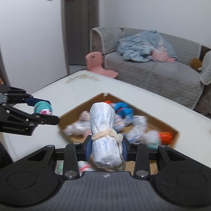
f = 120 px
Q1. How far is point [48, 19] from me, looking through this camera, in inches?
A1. Depth: 42.0 in.

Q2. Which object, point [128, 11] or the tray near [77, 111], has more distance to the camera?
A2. Point [128, 11].

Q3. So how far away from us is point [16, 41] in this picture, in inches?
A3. It's about 34.8 in away.

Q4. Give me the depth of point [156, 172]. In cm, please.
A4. Depth: 24.7 cm.

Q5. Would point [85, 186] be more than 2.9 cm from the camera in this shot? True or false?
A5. True

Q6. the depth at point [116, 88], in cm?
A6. The depth is 59.9 cm.

